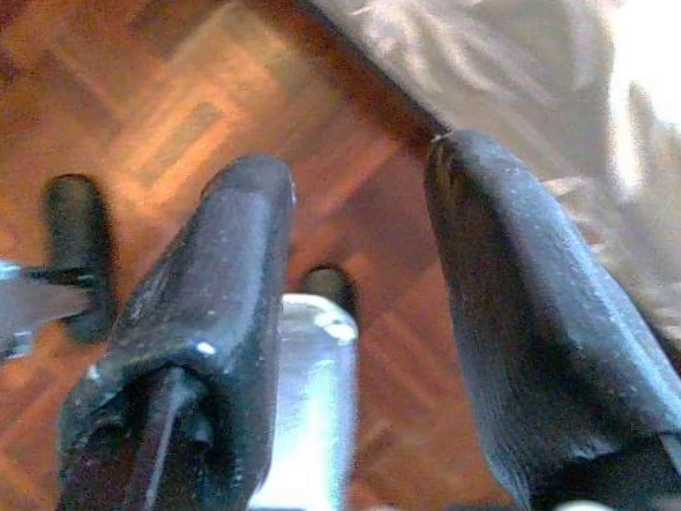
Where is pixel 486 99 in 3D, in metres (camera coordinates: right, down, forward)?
(0.102, -0.110, 0.371)

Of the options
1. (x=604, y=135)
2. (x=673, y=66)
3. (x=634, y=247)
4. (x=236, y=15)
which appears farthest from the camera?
(x=236, y=15)

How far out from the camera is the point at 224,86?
632mm

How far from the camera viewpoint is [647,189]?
326 millimetres

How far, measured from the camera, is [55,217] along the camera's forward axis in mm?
624

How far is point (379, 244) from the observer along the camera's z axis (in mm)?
652

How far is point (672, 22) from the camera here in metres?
0.254

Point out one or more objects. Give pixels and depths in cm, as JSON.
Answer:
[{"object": "bed sheet", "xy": [564, 69], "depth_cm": 29.8}]

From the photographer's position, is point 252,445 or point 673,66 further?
point 673,66

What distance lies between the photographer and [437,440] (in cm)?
68.8

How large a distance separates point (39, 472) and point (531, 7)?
2.492 feet

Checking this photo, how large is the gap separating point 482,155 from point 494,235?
0.017 metres

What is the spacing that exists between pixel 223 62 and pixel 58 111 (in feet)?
0.684

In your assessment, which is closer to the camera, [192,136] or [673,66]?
[673,66]

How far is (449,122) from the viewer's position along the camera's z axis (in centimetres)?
42.7

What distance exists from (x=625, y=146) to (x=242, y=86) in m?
0.450

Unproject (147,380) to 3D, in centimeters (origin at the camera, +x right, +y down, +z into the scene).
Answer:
(-2.2, 1.4, 6.2)

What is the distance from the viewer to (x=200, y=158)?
64.4cm
